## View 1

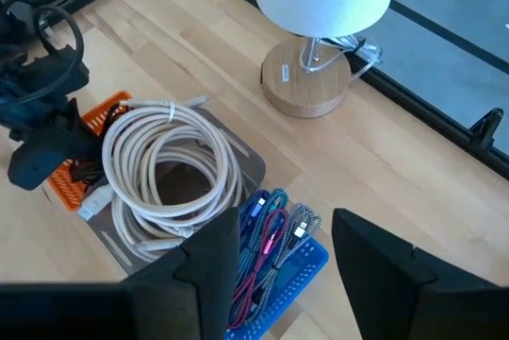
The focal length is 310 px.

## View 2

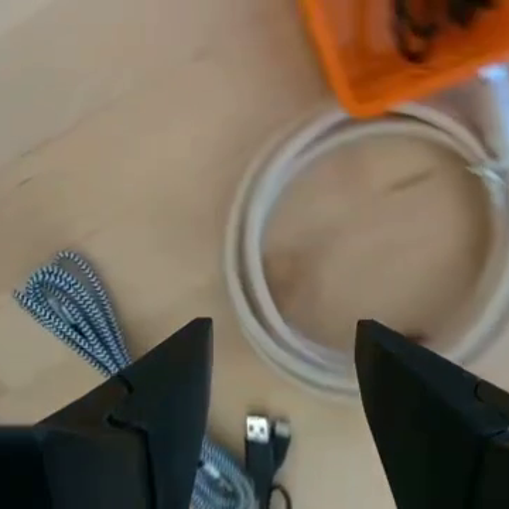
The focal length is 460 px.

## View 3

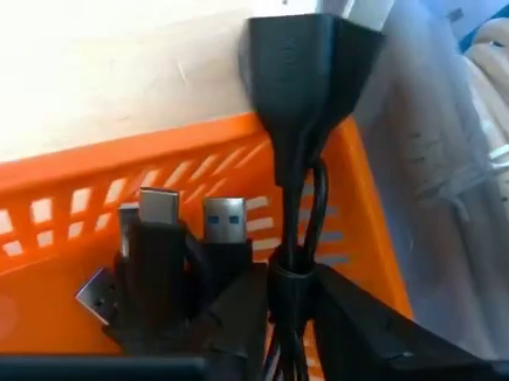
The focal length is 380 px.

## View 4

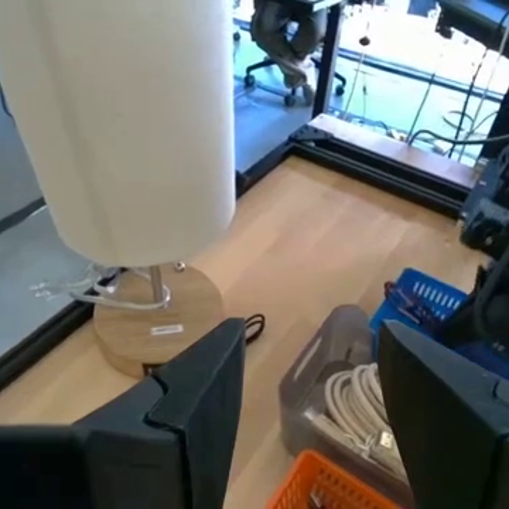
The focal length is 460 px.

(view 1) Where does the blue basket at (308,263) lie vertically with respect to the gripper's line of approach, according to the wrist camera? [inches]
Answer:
down: 7.2
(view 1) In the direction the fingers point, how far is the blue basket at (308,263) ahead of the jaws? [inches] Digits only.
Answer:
8.4
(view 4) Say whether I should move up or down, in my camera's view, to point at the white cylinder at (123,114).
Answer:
up
